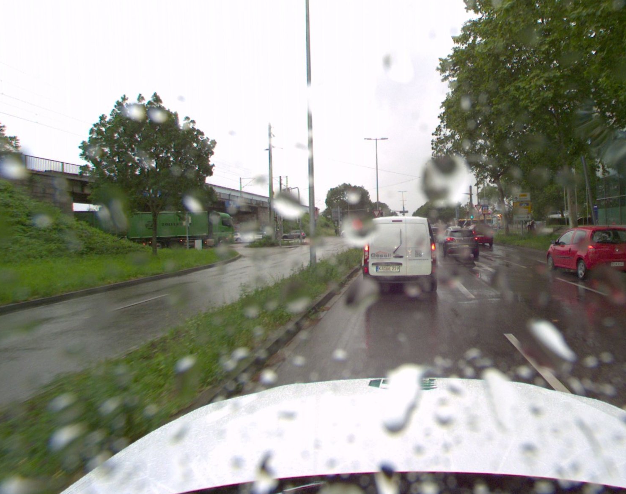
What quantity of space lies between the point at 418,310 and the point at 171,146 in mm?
17984

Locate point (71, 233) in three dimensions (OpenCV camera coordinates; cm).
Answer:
(-1349, -91, 2723)

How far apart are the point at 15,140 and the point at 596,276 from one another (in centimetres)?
8010

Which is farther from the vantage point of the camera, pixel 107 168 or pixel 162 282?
pixel 107 168

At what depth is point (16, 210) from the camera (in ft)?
84.1

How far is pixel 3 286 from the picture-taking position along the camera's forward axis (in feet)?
45.9

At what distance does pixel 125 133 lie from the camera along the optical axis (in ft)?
76.3

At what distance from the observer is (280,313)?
21.4 feet

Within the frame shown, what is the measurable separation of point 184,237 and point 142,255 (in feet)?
67.4

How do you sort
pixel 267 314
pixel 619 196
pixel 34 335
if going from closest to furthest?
pixel 267 314
pixel 34 335
pixel 619 196

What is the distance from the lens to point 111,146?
24013 millimetres

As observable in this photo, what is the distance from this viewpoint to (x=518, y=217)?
30.4 meters

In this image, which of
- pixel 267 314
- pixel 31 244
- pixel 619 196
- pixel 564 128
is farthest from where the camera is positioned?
pixel 619 196

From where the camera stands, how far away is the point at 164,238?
45107mm

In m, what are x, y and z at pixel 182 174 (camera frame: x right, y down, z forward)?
(-7.13, -4.19, 25.45)

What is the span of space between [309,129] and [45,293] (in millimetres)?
8408

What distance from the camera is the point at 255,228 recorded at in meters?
79.2

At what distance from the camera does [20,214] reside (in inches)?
1005

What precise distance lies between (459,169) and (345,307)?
34.9 m

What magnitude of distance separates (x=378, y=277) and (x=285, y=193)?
44212 mm

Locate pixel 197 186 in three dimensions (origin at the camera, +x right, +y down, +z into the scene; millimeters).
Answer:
(-5730, -3137, 23035)

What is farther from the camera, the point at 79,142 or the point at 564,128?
the point at 79,142
